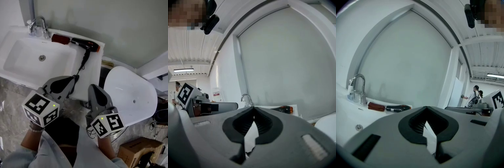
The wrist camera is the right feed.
Give me the depth of the spot at pixel [379, 90]. Report lengths in inches. 21.1 inches
depth of the dryer at [398, 108]
Report lengths in inches. 17.2 inches
Guess how far the spot at pixel [448, 41] is from the lens. Report lengths in inches. 42.2 inches
Is the gap between the camera and the spot at pixel [439, 42] smaller than 20 inches? no
Tell me the distance from the camera to the spot at pixel [403, 92]. Report lengths in inches. 27.1 inches
I'd like the distance from the camera to the spot at pixel [437, 90]. Report lengths in inches. 41.7 inches
the depth at the spot at pixel [428, 77]? Report lengths in inches. 34.6 inches
Measure the straight-line distance from the dryer at [398, 108] to the spot at pixel [379, 90]. Report lengths in inches. 13.2 inches
